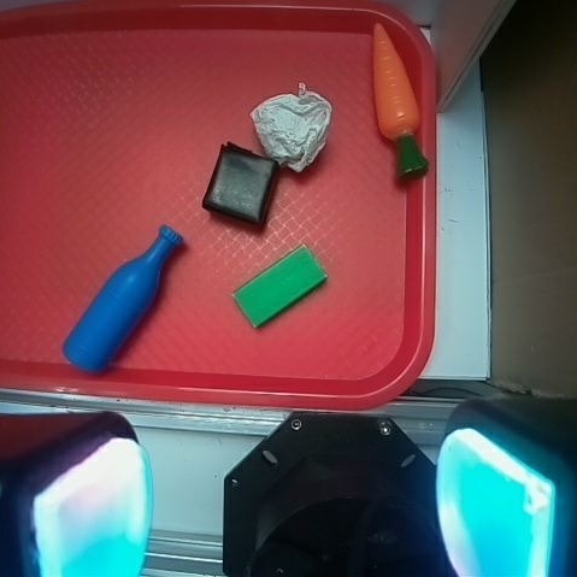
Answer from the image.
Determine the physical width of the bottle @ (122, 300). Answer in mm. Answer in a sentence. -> The width of the bottle @ (122, 300) is 33 mm.
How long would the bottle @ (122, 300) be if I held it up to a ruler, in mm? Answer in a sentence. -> At full length, the bottle @ (122, 300) measures close to 111 mm.
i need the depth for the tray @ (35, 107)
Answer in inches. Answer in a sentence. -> From the viewpoint of this photo, the tray @ (35, 107) is 12.0 in away.
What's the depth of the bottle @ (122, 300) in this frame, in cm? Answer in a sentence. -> The z-distance from the camera to the bottle @ (122, 300) is 26.2 cm.
